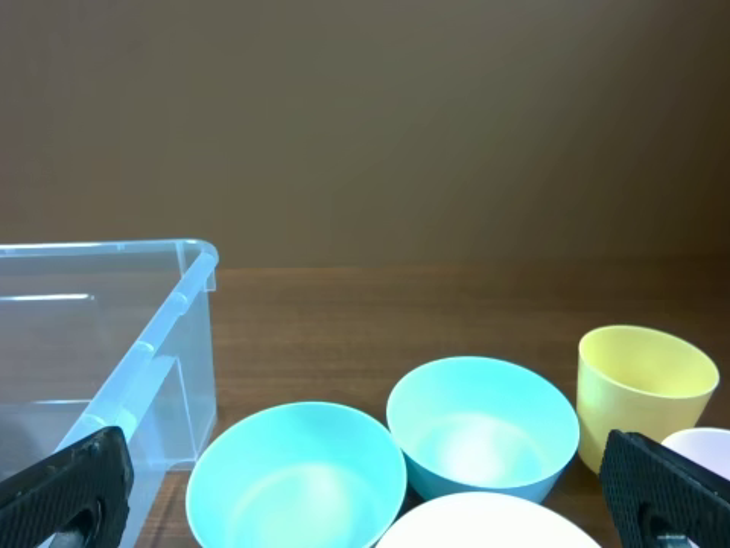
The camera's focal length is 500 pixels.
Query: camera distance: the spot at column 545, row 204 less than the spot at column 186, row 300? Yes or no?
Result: No.
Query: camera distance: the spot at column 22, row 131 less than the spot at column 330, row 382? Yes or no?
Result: No.
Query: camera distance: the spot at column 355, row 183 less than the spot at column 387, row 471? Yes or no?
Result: No.
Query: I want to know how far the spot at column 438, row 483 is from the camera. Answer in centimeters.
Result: 28.3 cm.
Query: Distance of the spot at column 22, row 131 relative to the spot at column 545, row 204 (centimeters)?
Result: 62.0 cm.
